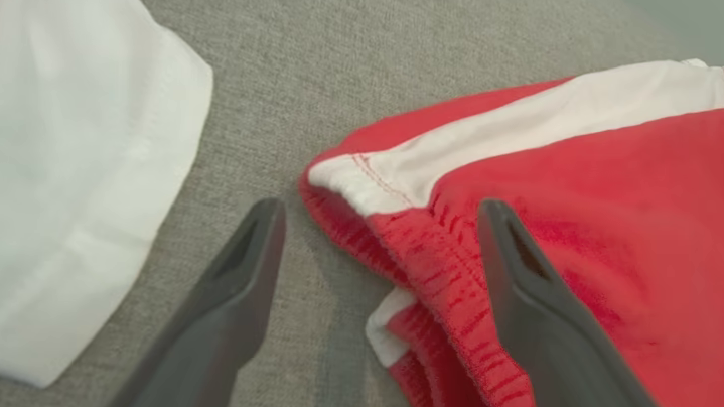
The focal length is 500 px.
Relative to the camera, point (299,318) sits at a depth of 14 cm.
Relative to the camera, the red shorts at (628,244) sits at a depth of 19 cm.
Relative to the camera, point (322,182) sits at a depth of 14 cm.
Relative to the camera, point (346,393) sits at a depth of 13 cm.
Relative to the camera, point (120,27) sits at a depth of 13 cm.
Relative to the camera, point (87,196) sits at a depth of 11 cm.
